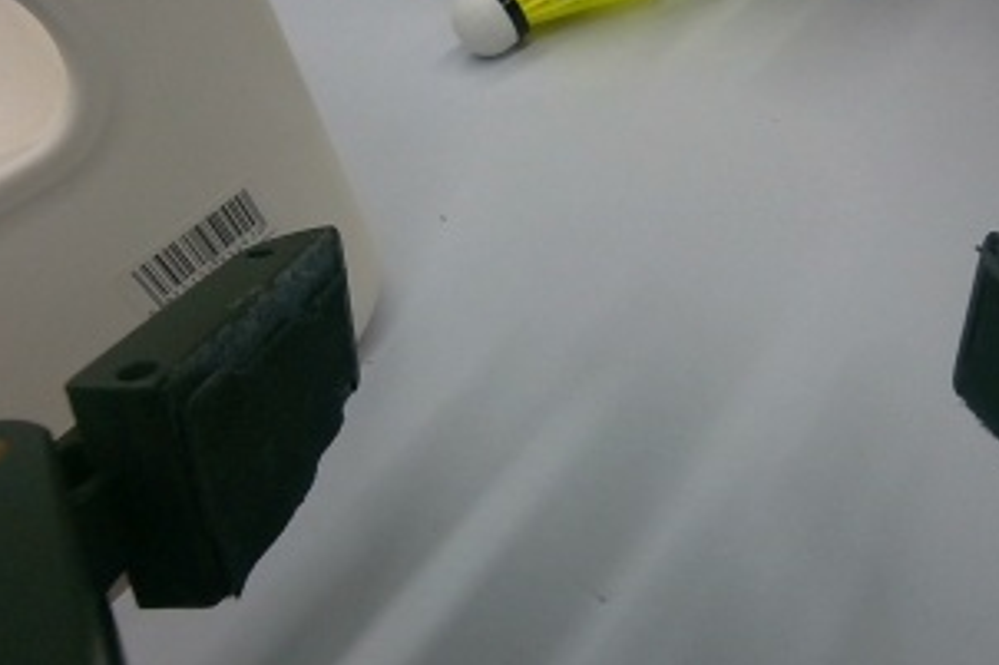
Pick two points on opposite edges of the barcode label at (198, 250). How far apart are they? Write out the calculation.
True span ≈ 2.5 cm
Edge pixels: (143, 288), (260, 208)
Span in pixels = √((260 − 143)² + (288 − 208)²) = 142 px
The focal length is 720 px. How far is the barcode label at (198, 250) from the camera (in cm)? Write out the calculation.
Distance = focal length × true span ÷ span in pixels = 720 × 2.5 ÷ 142 = 12.7 cm
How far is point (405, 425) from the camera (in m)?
0.17
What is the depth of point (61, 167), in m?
0.10
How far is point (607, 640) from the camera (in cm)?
13.1
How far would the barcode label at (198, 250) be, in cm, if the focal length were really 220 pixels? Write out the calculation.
Distance = focal length × true span ÷ span in pixels = 220 × 2.5 ÷ 142 = 3.9 cm
